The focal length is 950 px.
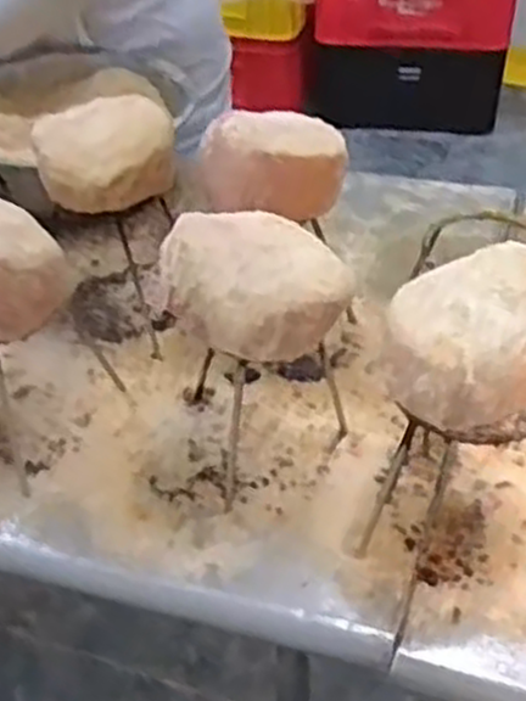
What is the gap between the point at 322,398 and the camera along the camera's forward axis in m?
0.940

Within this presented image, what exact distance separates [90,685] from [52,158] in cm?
95.0

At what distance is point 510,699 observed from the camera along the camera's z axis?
0.713m

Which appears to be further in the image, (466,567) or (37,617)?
(37,617)

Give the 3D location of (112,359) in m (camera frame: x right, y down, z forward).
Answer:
(-0.157, 0.010, 0.989)

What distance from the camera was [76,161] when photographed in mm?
947

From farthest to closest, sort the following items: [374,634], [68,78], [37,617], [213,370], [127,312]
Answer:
[37,617], [68,78], [127,312], [213,370], [374,634]

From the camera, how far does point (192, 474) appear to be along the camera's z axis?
2.840 ft

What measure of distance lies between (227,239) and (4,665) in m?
1.217

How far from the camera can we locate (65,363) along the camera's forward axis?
98.3 cm

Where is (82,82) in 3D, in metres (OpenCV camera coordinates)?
(-0.246, -0.362, 1.317)

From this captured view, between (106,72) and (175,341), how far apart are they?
1.648 feet

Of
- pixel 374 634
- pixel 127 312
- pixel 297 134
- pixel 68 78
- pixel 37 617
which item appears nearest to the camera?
pixel 374 634

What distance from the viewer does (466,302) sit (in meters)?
0.694

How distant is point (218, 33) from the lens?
1509 millimetres

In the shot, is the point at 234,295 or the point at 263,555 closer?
the point at 234,295

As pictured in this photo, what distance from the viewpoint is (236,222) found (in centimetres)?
76.4

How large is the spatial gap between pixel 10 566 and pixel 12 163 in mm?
509

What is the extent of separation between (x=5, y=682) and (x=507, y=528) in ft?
3.914

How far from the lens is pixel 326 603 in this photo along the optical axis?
76.6cm

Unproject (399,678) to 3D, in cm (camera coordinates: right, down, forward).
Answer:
(10.7, 25.5, 72.6)

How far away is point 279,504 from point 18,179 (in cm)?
53.6

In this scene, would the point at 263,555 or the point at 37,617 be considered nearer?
the point at 263,555
